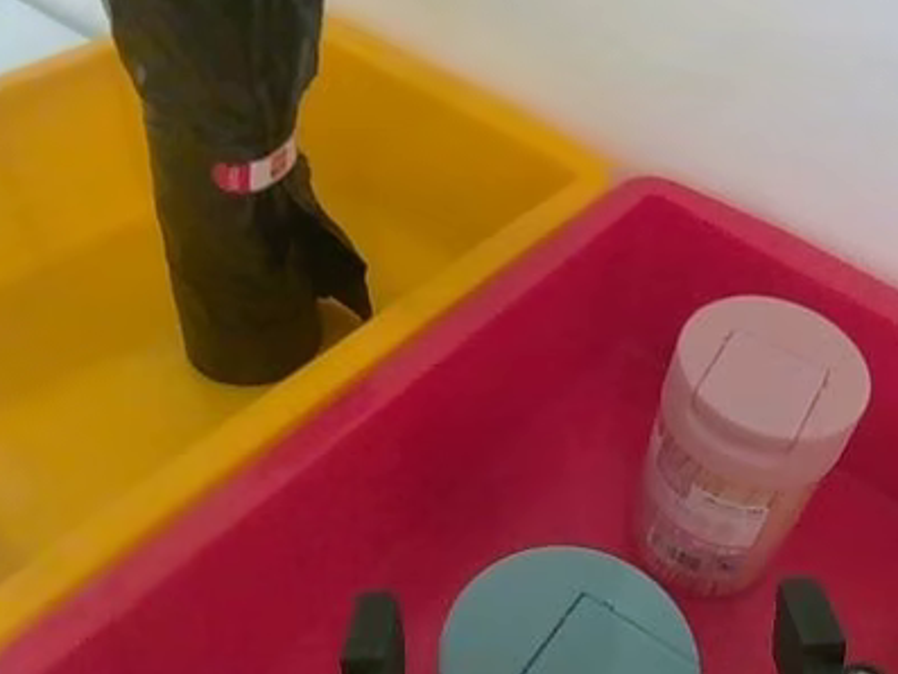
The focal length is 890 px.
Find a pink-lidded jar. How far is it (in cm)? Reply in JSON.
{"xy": [767, 385], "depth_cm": 21.8}
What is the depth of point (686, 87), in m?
0.294
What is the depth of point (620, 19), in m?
0.294
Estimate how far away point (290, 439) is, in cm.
20.8
